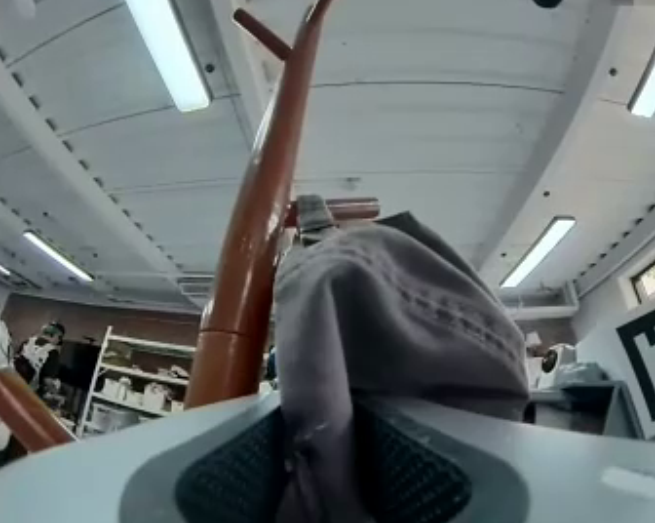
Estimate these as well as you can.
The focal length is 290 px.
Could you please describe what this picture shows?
A grey cloth item hangs near a glossy brown pole with pegs, seen from just behind the gripper in a room with a white ceiling, strip lights and shelves in the background.
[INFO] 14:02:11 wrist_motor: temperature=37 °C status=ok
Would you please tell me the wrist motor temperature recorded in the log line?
37 °C.
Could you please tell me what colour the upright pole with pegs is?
Reddish brown.
I'd like the distance from the camera to the rack at column 264, row 207. Answer in a sentence.
Seen from the camera, the rack at column 264, row 207 lies at a depth of 0.5 feet.
